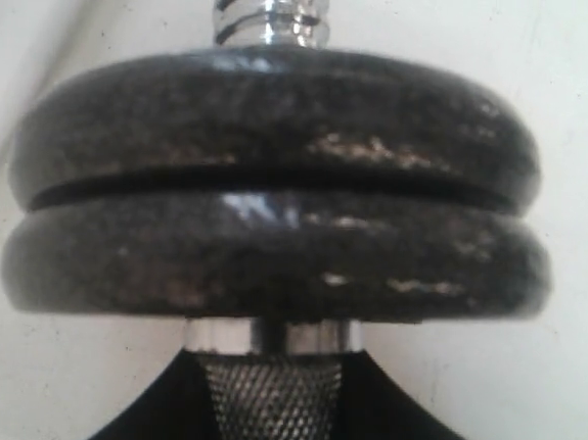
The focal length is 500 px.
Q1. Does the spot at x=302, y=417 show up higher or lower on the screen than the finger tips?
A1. Lower.

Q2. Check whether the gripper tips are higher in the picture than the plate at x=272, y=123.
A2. No.

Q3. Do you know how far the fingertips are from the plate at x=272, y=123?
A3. Roughly 7.3 centimetres.

